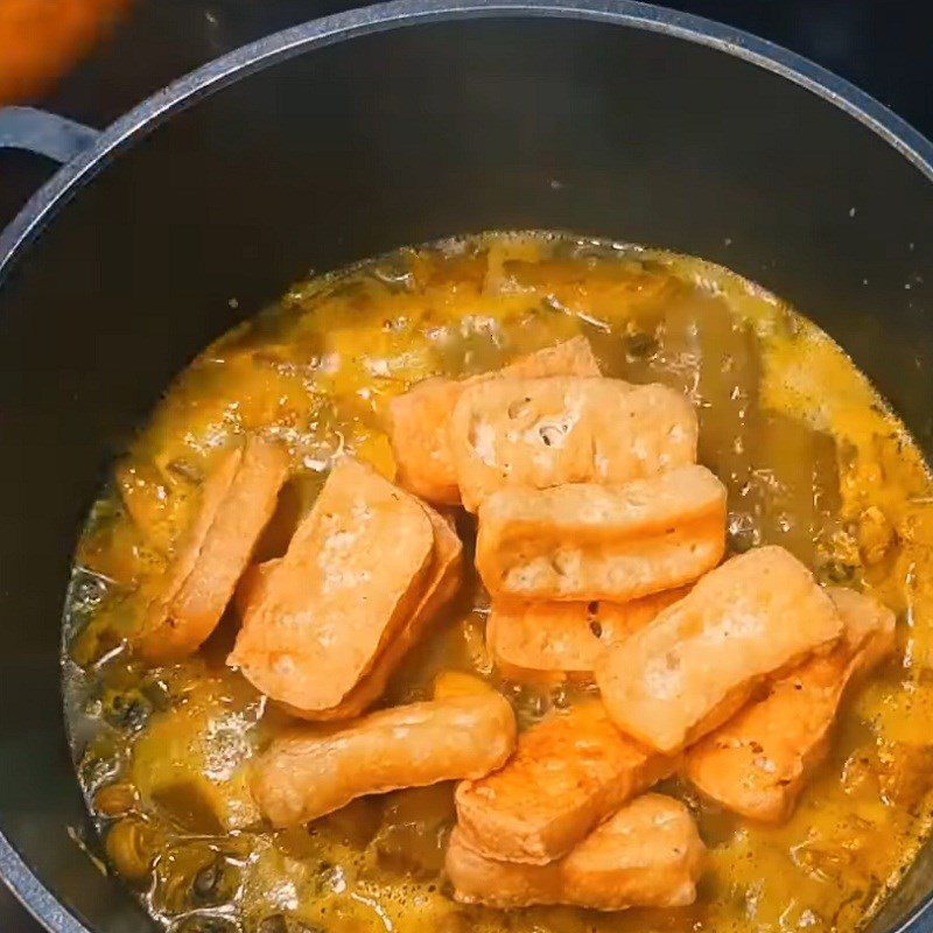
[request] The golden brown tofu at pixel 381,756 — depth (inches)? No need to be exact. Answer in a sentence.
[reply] Measured from the camera, the golden brown tofu at pixel 381,756 is 18 inches away.
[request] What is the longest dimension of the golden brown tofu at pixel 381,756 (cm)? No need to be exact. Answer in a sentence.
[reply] A ruler laid along the golden brown tofu at pixel 381,756 would read about 6 centimetres.
